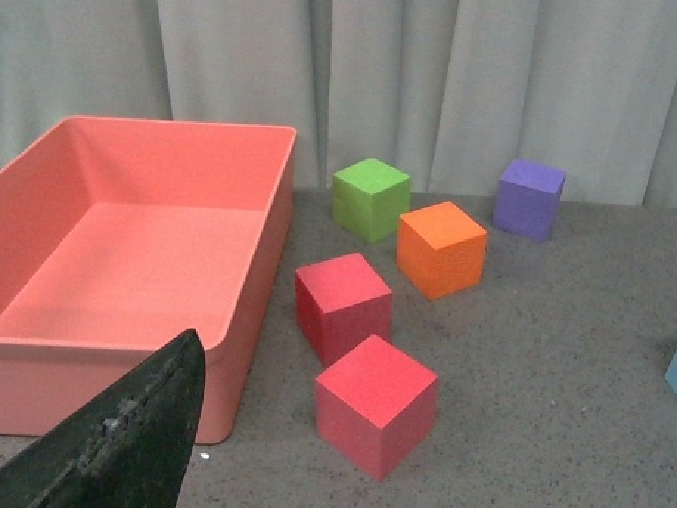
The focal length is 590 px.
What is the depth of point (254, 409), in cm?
43.5
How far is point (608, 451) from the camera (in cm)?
42.2
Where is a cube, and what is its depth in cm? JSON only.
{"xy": [378, 397], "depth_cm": 37.8}
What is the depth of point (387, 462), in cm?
38.6
